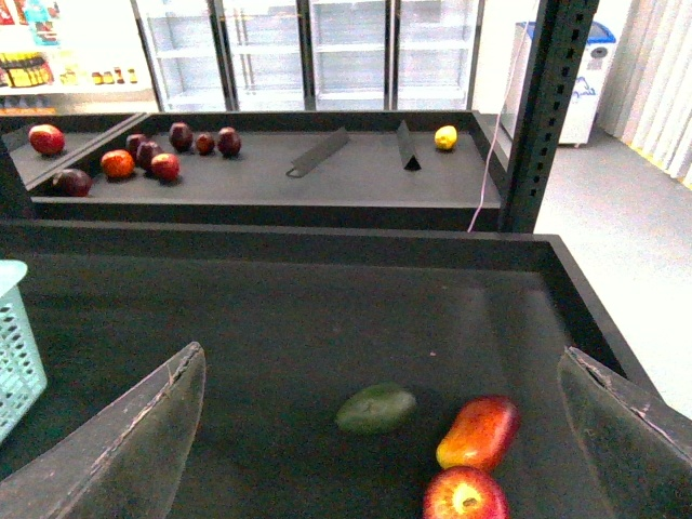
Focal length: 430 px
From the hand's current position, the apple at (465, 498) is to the right.
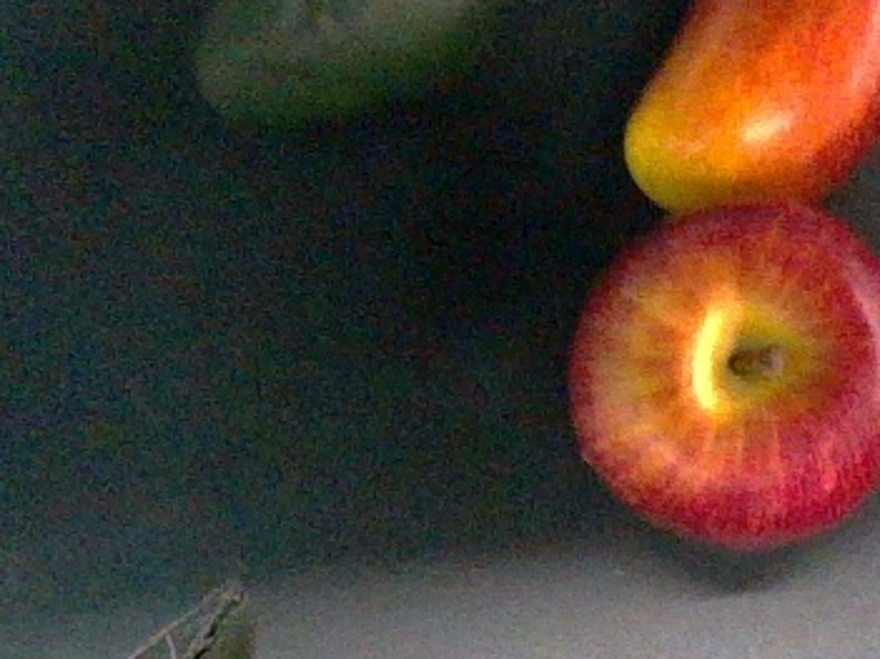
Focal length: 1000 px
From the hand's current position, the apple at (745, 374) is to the right.
